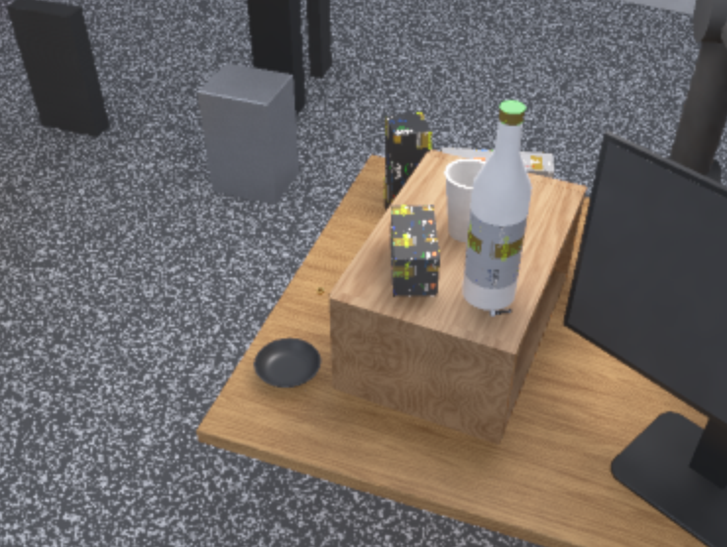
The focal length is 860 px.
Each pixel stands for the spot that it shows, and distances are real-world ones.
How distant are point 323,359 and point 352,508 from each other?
684mm

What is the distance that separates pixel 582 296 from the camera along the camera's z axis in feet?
3.990

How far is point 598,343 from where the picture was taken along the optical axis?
1.237 metres

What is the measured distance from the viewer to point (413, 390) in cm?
127.4

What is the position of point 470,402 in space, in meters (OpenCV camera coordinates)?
(0.156, 0.187, 1.238)

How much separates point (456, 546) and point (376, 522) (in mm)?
188

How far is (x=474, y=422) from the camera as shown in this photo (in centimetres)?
126.1

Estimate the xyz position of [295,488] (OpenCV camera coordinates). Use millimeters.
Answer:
(-159, 505, 1997)

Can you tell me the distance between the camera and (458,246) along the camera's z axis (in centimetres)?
131.0

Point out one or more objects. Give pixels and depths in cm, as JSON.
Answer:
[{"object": "bowl", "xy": [287, 363], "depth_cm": 139.1}, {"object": "bottle", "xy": [498, 217], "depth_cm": 109.8}, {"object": "box", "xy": [415, 250], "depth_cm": 119.4}]

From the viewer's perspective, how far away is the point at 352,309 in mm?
1220

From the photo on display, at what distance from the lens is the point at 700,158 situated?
1.473m

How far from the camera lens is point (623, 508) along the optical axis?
118.6cm
